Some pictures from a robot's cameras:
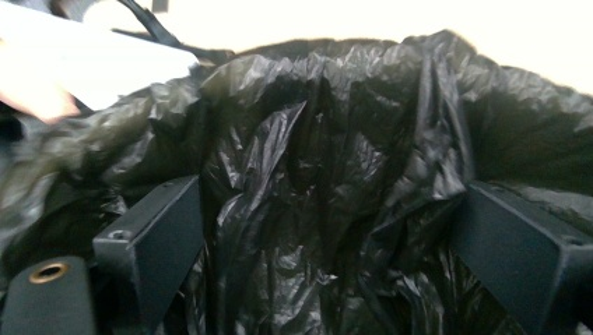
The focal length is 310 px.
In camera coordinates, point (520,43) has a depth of 30 cm.
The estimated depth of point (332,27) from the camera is 32 cm.
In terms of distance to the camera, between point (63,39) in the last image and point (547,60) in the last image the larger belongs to point (547,60) in the last image.
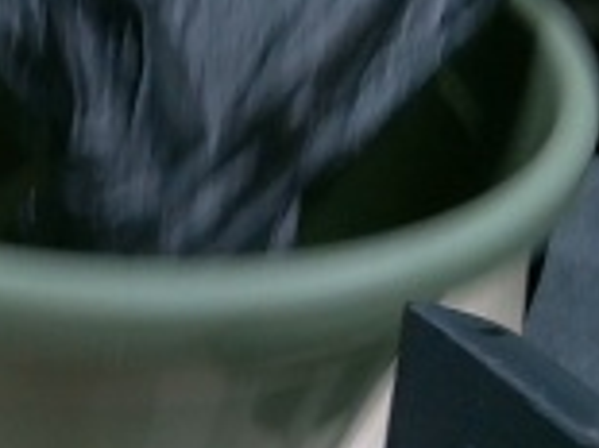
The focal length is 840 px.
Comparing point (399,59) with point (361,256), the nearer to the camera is point (361,256).
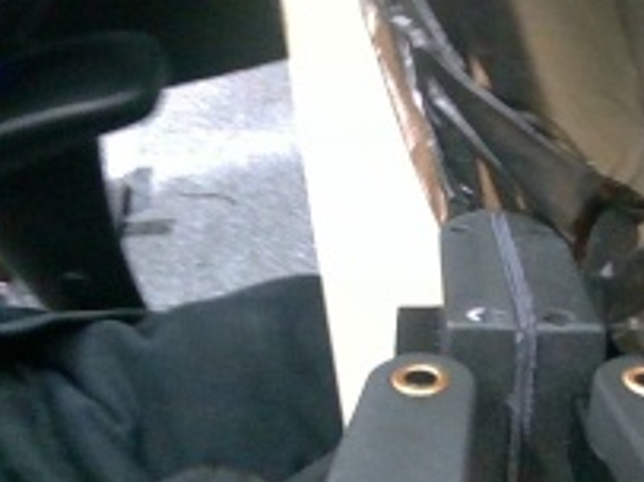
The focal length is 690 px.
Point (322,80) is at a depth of 33 cm.
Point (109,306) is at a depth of 51 cm.
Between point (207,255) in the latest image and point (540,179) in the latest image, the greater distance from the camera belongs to point (207,255) in the latest image.
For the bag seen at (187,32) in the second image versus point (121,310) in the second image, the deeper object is the bag seen at (187,32) in the second image.
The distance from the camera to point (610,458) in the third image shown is 7 cm.
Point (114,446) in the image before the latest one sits 16 cm from the camera.
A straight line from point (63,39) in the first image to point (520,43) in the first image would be 38 cm long.
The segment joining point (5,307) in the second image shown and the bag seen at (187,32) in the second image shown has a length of 10 cm.
